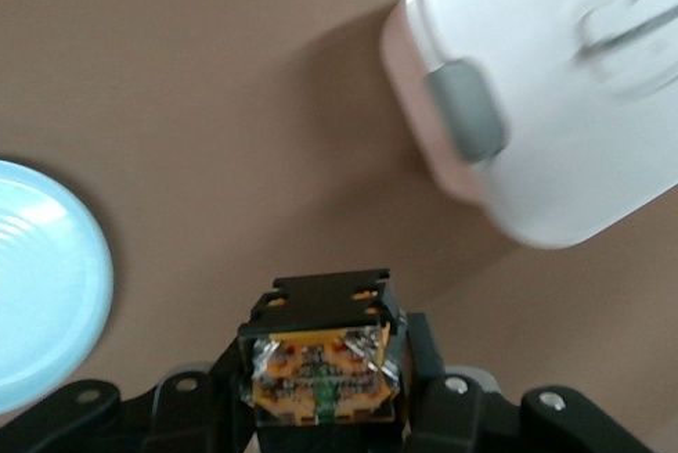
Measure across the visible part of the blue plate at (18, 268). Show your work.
Actual span: about 17.3 cm
Edges: (18, 165), (18, 405)
Span in pixels = 405 - 165 = 240 px
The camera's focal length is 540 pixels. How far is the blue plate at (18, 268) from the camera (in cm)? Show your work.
Depth = focal length * actual span / span in pixels = 540 * 17.3 / 240 = 38.9 cm
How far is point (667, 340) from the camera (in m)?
0.577
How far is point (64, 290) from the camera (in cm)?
40.1
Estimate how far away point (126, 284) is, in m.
0.422
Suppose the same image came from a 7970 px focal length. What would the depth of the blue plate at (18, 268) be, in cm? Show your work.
Depth = focal length * actual span / span in pixels = 7970 * 17.3 / 240 = 574.5 cm
